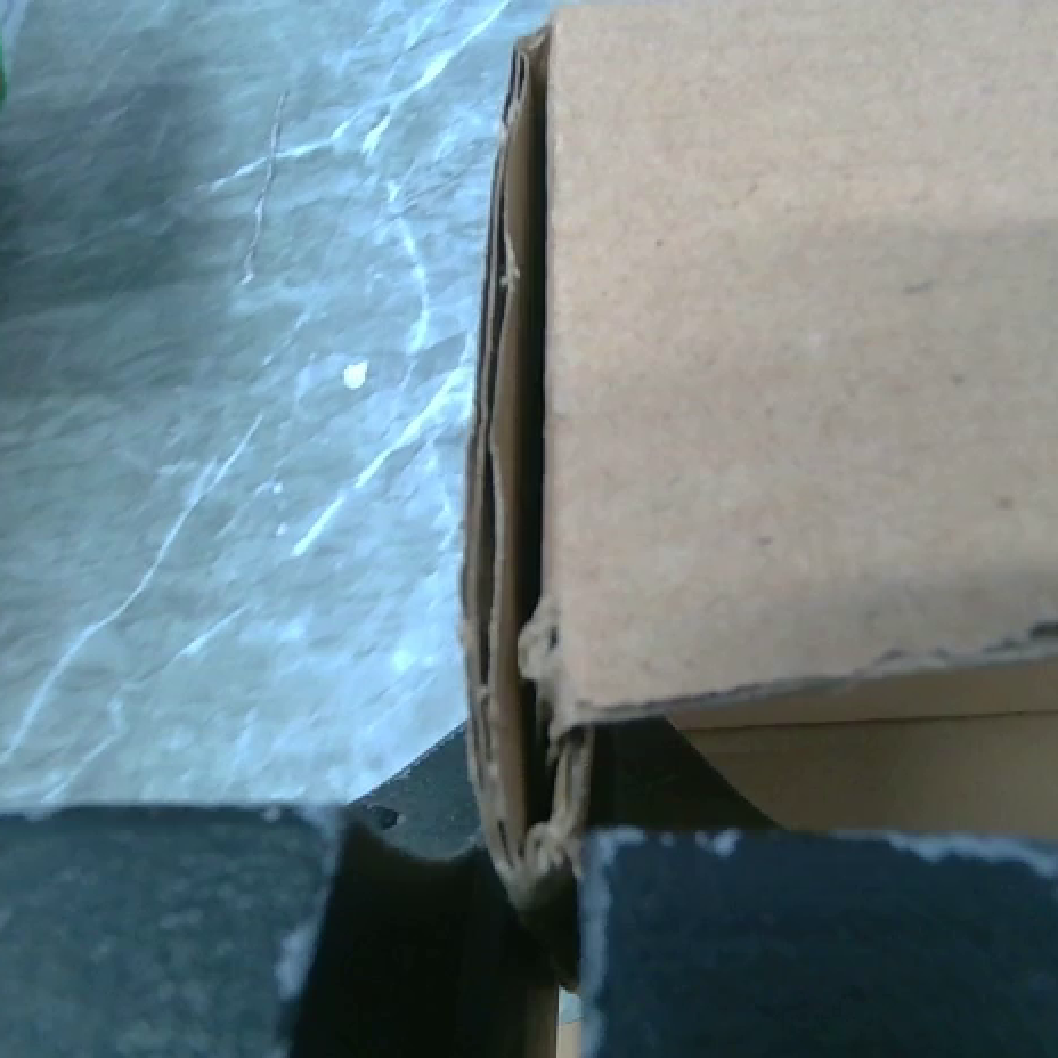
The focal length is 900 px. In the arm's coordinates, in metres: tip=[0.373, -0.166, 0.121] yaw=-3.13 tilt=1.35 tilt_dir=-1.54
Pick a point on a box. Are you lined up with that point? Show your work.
Box: at (913, 443)
Going straight down, the gripper lands at: (627, 791)
Offset right in the picture: about 0.034 m
Offset up in the picture: about -0.012 m (measured parallel to the ground, though from here the point appears above the landing spot)
Picture right, in the arm's axes = (cos(yaw), sin(yaw)) = (cos(-3.13), sin(-3.13)) = (-1.000, -0.012)
Picture up, in the arm's axes = (-sin(yaw), cos(yaw)) = (0.012, -1.000)
Move = offset right * picture right + offset up * picture up = 0.034 * (-1.000, -0.012) + (-0.012) * (0.012, -1.000) = (-0.034, 0.012) m
Goal = tip + move = (0.373, -0.166) + (-0.034, 0.012) = (0.339, -0.154) m
Distance to move = sqrt((-0.034)^2 + 0.012^2) = 0.036 m
Lined up (within 0.02 m)? 0.036 >= 0.02, so no
